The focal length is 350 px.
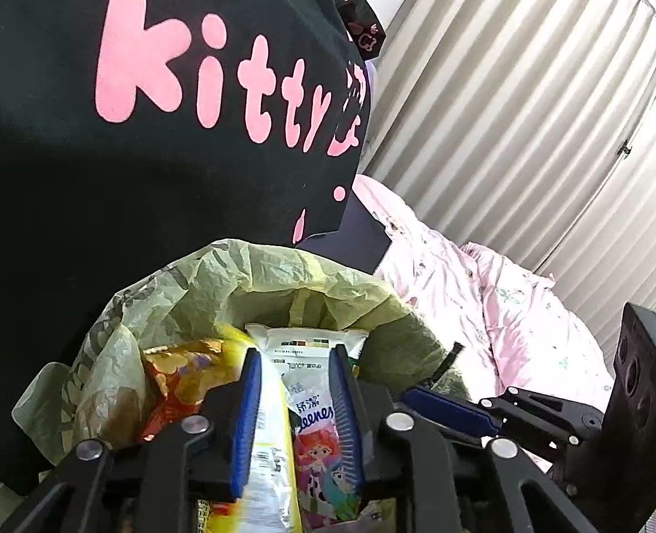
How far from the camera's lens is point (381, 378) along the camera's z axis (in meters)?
0.238

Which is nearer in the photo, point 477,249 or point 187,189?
point 187,189

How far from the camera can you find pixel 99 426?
0.097 m

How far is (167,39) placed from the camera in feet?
0.390

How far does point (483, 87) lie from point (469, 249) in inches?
33.53

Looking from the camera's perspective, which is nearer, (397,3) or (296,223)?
(296,223)

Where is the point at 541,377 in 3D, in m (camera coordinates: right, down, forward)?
(0.660, 0.327, 0.873)

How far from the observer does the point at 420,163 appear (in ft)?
5.933

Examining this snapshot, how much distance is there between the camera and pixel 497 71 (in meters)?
1.428

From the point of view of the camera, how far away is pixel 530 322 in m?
1.119

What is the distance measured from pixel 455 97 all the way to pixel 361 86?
46.16 inches

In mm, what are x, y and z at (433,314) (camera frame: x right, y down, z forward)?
(329, 145, 1035)

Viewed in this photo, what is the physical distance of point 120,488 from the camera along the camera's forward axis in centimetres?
5.8

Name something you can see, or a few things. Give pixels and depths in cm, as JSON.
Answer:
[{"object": "orange wrapper", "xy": [178, 384], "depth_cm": 14.3}, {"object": "white pack", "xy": [311, 347], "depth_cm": 20.5}, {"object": "bin", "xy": [161, 305], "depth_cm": 14.4}, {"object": "yellow pack", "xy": [265, 486], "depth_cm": 11.2}, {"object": "pink tissue pack", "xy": [325, 458], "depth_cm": 16.8}, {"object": "pink quilt", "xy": [494, 299], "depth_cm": 126.4}]

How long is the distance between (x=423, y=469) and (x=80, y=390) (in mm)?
139

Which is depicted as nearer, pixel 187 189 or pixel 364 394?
pixel 364 394

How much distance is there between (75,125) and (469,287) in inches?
55.85

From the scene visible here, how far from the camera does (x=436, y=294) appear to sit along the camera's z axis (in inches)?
44.96
